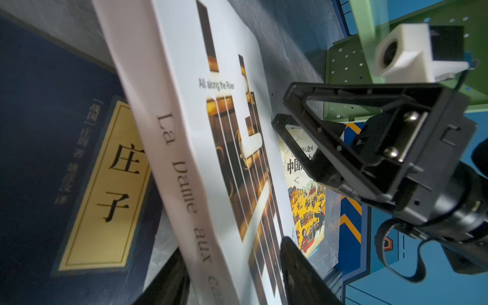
(1) Assume the navy yellow-labelled book at <52, 132> stays where it is. Does the gripper need to move right to align with it?
Solution: nope
(2) With the navy yellow-labelled book at <52, 132> as the destination, does the yellow picture book at <306, 200> travel closer to the camera or farther from the camera?
Solution: closer
(3) Would moving right or moving left take the gripper away from the yellow picture book at <306, 200>?
Solution: left
